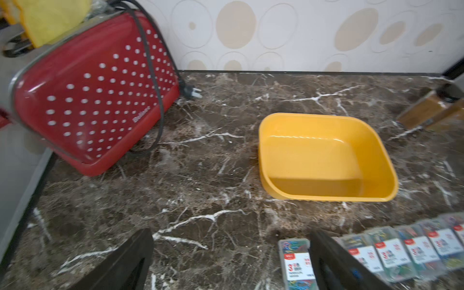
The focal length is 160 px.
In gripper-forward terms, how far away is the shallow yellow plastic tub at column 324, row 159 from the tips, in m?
0.249m.
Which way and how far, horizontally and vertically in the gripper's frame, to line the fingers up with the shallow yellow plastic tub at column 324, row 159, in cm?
Right: 21.3cm, then down: 10.4cm.
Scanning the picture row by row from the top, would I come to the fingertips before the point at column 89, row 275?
Yes.
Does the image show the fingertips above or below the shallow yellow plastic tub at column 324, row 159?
Below.
